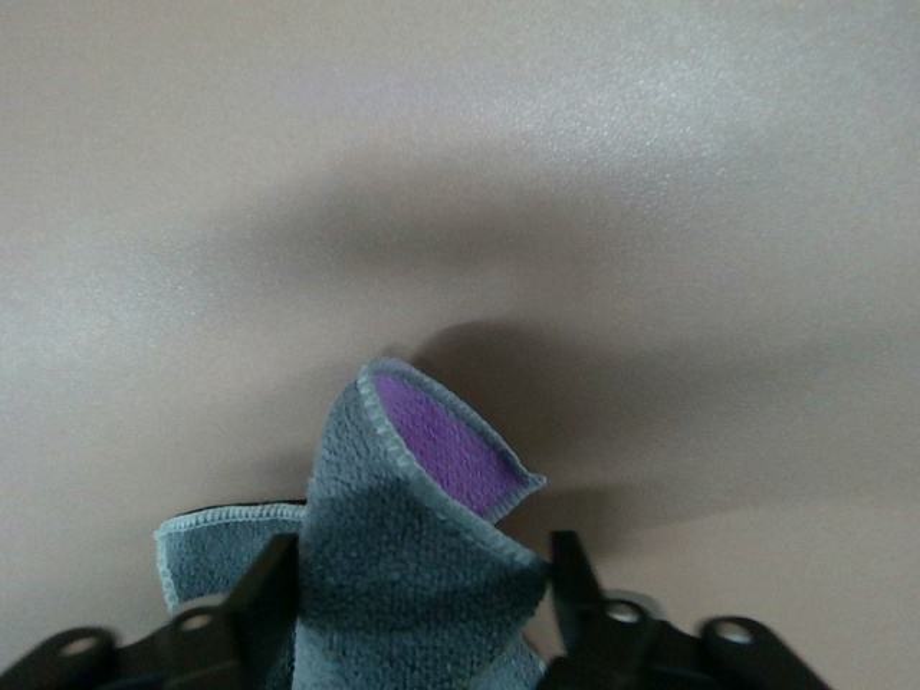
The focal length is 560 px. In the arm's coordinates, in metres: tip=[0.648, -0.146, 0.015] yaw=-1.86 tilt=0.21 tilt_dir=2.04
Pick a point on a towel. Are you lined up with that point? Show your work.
Towel: at (411, 525)
Where the gripper would land: (426, 549)
Error right in the picture: about 0.004 m
Error up in the picture: about 0.028 m
Picture right, in the arm's axes = (cos(yaw), sin(yaw)) = (cos(-1.86), sin(-1.86)) = (-0.285, -0.958)
Picture up, in the arm's axes = (-sin(yaw), cos(yaw)) = (0.958, -0.285)
Move = error right * picture right + error up * picture up = 0.004 * (-0.285, -0.958) + 0.028 * (0.958, -0.285) = (0.026, -0.012) m
Target = tip + move = (0.648, -0.146) + (0.026, -0.012) = (0.674, -0.158) m
Length of the move = sqrt(0.026^2 + (-0.012)^2) = 0.029 m
Lined up (within 0.02 m)? 0.029 >= 0.02, so no
